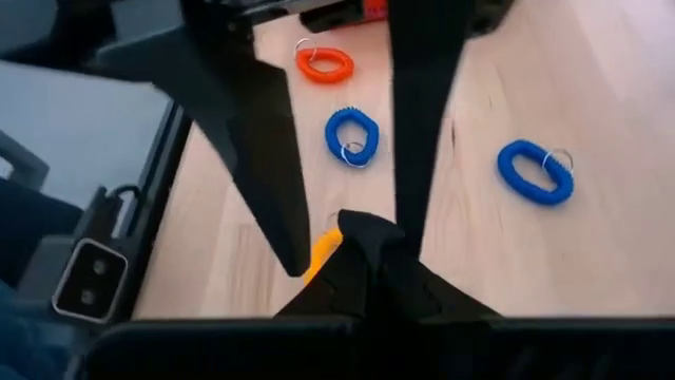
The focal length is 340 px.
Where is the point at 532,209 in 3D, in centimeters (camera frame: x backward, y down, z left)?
(-25.1, 1.6, -14.4)

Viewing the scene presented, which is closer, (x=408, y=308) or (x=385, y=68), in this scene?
(x=408, y=308)

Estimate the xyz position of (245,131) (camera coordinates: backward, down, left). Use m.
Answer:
(-0.093, -0.016, 0.025)

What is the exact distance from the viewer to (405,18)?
7.2cm

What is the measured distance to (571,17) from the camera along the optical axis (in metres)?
0.35

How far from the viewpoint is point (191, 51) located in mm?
81

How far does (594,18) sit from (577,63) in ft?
0.24

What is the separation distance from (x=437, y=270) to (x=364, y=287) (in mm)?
180

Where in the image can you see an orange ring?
[324, 64]

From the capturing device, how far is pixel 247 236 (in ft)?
0.83

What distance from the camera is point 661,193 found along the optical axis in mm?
250

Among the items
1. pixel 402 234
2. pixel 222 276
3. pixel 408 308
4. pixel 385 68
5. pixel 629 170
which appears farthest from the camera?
pixel 385 68

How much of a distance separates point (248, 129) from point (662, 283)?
27.9 centimetres

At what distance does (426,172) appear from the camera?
8.7 centimetres

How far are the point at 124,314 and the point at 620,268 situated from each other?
33.5 cm

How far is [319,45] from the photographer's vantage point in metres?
0.35

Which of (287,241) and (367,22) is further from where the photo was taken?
(367,22)

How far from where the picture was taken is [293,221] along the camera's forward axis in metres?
0.11
